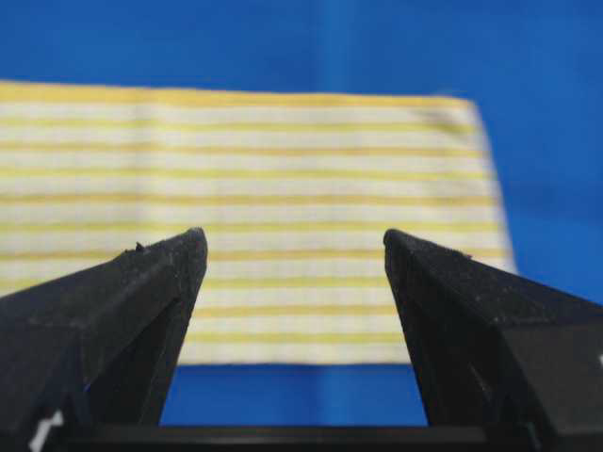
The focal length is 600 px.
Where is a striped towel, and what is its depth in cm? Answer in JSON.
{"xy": [284, 169], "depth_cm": 29.3}
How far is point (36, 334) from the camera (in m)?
0.079
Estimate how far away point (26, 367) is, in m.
0.073
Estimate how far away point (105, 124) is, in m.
0.290
